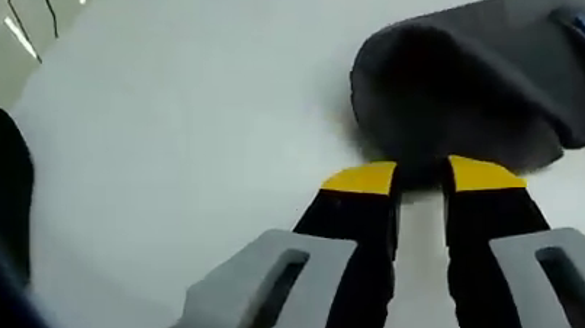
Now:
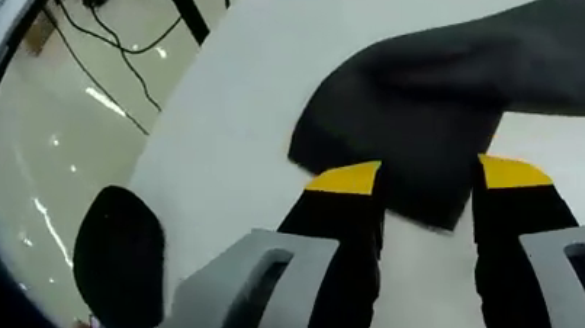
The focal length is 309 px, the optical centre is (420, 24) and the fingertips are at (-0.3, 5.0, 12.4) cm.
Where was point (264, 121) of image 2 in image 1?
[164, 77]
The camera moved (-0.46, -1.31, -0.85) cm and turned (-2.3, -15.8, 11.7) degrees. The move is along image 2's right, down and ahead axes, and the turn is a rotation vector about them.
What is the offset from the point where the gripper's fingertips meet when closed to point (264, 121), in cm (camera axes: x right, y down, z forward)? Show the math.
Match in image 1: (164, 77)
Lens distortion: too large to triangulate
Depth by eye: about 15.4 cm
Right of the camera: about -8.9 cm
Down from the camera: about 5.6 cm
From the fingertips = (right, down, depth) - fingertips = (-8.9, 5.6, 15.4) - (-0.3, 5.0, 12.4) = (-8.6, 0.6, 3.0) cm
Between the fingers? no
